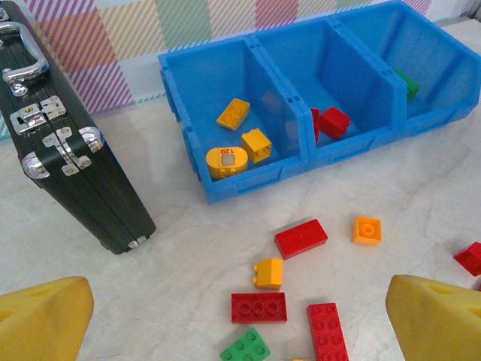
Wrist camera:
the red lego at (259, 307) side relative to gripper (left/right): right
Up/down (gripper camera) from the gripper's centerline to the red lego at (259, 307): down
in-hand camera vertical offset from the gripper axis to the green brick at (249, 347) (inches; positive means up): -9.2
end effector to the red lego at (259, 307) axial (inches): 6.9
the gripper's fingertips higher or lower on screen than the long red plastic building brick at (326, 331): higher
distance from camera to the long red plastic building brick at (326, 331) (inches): 13.0
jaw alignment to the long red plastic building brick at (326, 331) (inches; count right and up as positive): 4.0, -8.8
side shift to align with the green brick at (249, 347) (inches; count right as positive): 0.6
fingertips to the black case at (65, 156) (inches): 8.0
